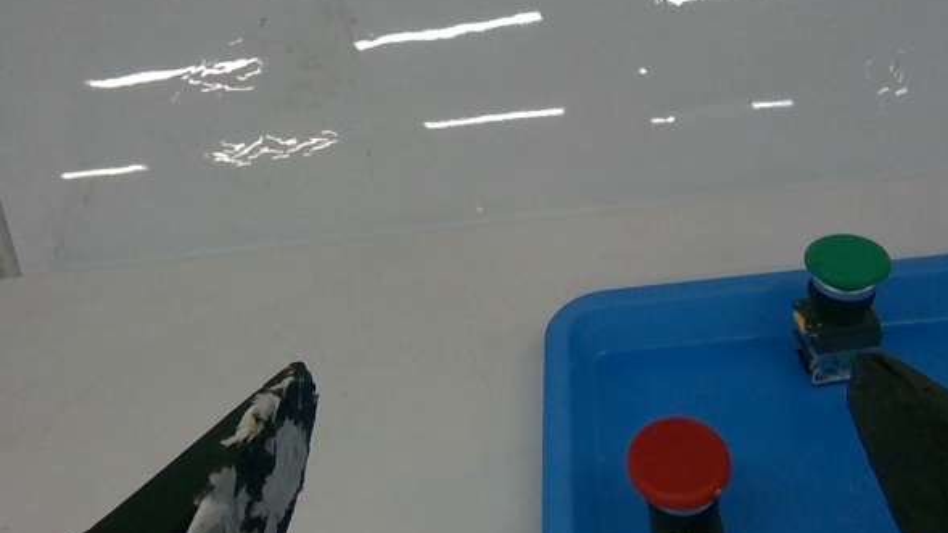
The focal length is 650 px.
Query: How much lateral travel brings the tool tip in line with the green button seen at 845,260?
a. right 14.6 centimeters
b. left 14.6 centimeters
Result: a. right 14.6 centimeters
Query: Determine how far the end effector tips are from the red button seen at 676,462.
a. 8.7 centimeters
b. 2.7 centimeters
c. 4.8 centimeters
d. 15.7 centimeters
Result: d. 15.7 centimeters
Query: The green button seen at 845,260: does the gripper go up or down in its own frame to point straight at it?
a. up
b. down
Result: b. down
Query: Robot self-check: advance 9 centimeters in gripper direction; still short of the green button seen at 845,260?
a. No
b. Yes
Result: b. Yes
